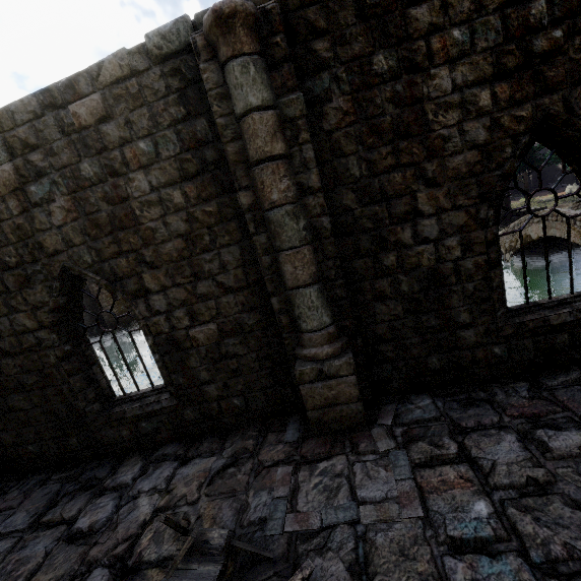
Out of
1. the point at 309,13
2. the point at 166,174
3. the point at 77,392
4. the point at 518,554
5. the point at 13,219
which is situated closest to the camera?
the point at 518,554

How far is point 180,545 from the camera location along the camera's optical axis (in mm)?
3815

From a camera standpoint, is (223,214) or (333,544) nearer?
(333,544)

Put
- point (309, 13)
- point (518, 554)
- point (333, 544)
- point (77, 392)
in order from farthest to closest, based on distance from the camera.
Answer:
point (77, 392) → point (309, 13) → point (333, 544) → point (518, 554)

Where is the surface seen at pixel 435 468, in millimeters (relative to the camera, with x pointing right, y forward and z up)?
(2015, 4475, -2481)

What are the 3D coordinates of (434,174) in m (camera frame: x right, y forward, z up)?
(2.27, 5.12, 1.83)

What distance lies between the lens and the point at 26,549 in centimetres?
540

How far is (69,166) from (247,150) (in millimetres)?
3178

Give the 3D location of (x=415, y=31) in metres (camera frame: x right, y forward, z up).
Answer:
(1.80, 4.66, 3.69)

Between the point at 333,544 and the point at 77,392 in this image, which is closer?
the point at 333,544

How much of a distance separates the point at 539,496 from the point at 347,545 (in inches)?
91.5

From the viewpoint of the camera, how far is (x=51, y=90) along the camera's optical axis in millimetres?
5274

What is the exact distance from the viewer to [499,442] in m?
4.60

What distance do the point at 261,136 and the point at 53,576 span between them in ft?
23.1

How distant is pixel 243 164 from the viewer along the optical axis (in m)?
5.02

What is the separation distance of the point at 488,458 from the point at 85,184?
7.57 m

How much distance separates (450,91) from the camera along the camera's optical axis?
15.8 feet

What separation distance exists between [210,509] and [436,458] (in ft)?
11.4

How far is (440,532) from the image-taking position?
367 cm

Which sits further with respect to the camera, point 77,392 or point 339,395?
point 77,392

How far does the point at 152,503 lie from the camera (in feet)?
18.0

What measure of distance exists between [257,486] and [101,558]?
2434 millimetres

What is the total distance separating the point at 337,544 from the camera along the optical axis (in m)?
3.87
